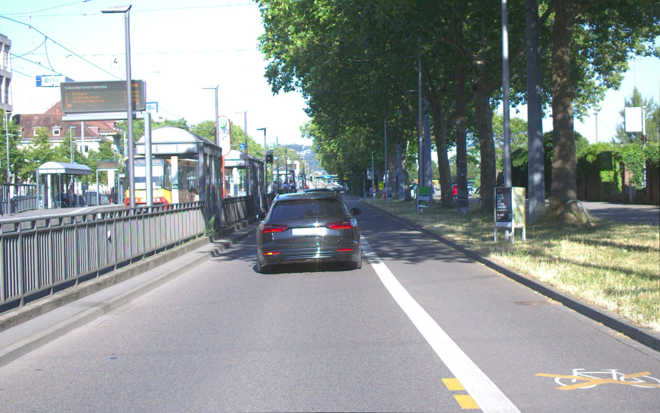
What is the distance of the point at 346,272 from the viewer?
21.1 metres

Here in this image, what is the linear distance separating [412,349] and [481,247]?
13.6m

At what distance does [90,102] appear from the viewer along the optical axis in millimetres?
23551

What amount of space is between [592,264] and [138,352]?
10.7 meters

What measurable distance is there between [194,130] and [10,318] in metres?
20.2

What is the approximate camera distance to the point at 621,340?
11596mm

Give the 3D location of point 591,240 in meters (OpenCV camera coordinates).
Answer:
(5.57, 0.80, 24.84)

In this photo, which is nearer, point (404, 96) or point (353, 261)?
point (353, 261)

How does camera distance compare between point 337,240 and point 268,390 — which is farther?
point 337,240

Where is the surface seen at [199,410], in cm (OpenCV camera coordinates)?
(-89, 144, 820)

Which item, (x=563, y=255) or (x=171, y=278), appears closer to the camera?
(x=171, y=278)

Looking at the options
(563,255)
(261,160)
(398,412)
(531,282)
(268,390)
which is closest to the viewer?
(398,412)

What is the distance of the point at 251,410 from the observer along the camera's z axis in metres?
8.14

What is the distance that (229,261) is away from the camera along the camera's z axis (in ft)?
86.6

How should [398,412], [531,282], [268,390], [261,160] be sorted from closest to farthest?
1. [398,412]
2. [268,390]
3. [531,282]
4. [261,160]

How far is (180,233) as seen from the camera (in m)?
25.4

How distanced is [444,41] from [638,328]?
37.8 m

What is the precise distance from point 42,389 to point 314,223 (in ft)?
36.4

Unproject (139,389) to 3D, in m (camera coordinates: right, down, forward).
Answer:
(-1.45, 1.42, 9.03)

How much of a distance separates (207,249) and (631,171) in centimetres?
3568

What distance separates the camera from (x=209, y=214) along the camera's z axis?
101ft

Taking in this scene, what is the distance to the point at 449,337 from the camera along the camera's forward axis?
1187 centimetres

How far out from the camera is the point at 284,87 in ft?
146
